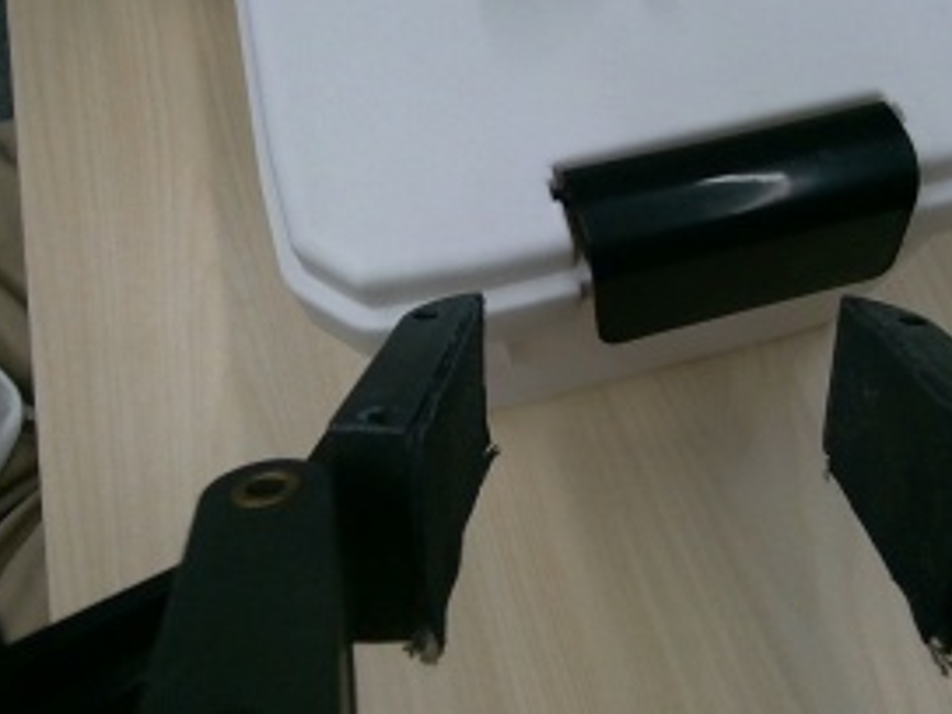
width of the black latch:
0.04 metres
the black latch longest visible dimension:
0.07 metres
